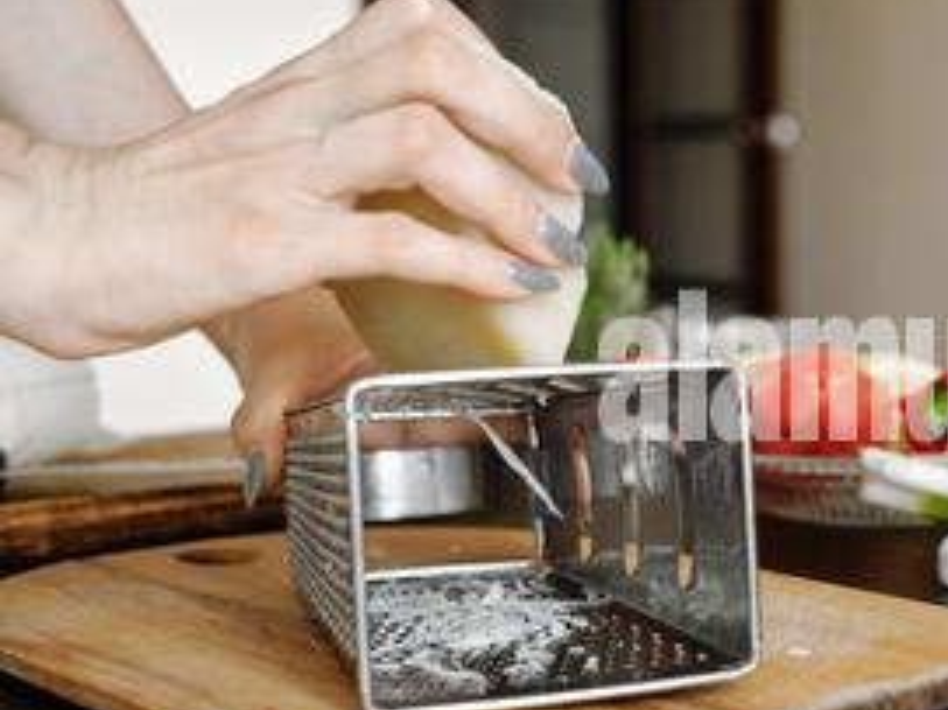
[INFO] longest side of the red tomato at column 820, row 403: 7 cm
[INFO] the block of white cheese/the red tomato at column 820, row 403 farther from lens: the red tomato
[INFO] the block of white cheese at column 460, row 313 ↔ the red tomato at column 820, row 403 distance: 42 cm
